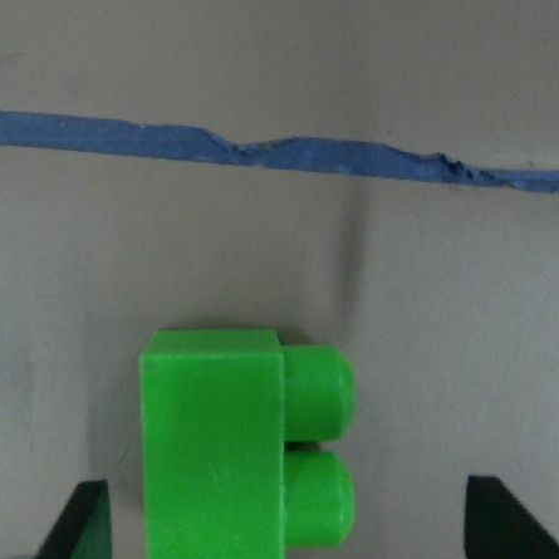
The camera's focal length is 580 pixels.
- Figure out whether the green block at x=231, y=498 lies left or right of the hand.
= left
